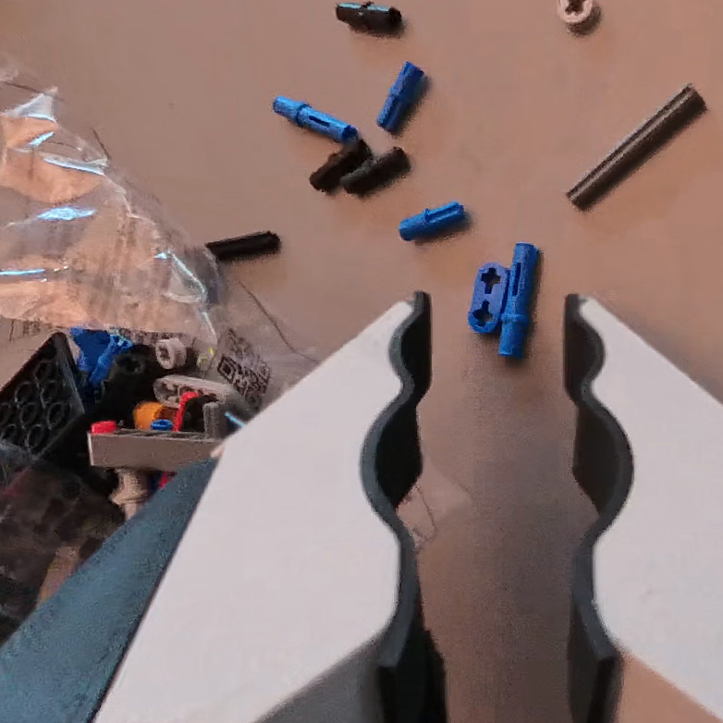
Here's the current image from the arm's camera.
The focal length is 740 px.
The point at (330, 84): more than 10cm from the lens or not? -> yes
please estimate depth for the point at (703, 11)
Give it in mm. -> 137mm from the camera.
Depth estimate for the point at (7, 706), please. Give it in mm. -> I'd estimate 72mm.
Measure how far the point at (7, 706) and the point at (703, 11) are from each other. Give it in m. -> About 0.153m apart.
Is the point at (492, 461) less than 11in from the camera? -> yes
